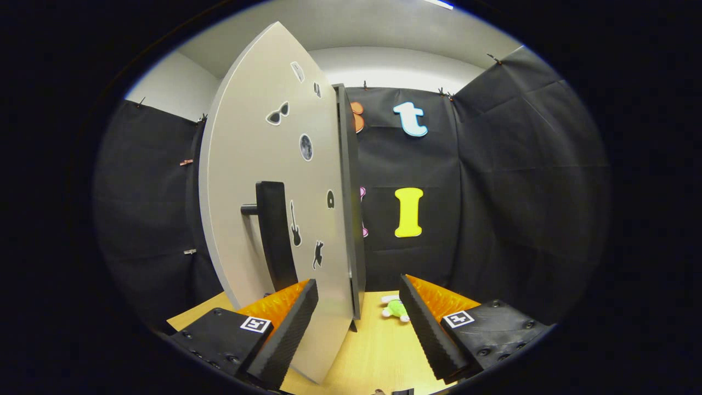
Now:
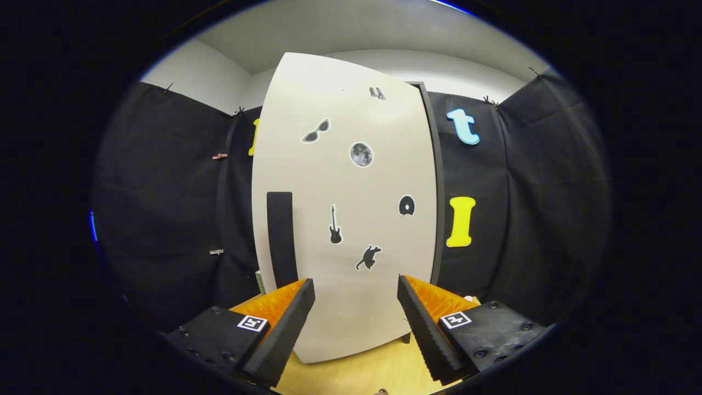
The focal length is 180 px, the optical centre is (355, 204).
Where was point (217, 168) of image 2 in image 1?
[184, 174]
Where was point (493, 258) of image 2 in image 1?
[449, 247]
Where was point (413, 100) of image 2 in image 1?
[326, 103]
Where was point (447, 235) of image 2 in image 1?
[391, 225]
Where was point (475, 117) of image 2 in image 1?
[425, 109]
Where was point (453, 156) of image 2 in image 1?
[399, 148]
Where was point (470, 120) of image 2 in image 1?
[419, 113]
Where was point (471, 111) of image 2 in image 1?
[422, 103]
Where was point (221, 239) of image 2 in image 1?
[194, 239]
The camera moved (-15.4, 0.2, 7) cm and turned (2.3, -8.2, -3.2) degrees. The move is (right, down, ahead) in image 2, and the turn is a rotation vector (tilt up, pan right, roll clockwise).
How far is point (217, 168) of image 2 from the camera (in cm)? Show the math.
Match in image 1: (184, 174)
Lens distortion: too large to triangulate
Depth by eye ≈ 104.7 cm
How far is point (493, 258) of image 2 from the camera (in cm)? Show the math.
Match in image 1: (449, 247)
Lens distortion: too large to triangulate
Depth by eye ≈ 85.5 cm
